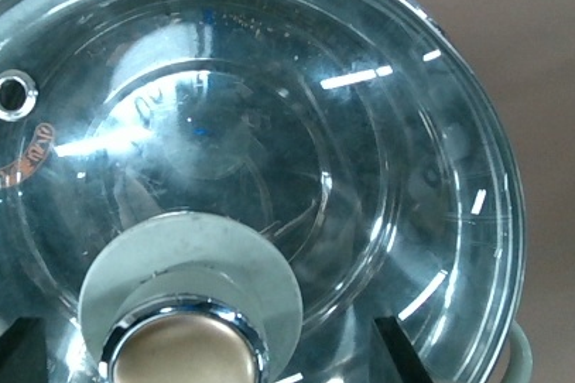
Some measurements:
Query: In standard image coordinates, is the x value of the tan knob greater than half the image width?
Options: yes | no
Result: no
Query: Is a right pan the correct fix for the tan knob being off-centre?
Options: yes | no
Result: no
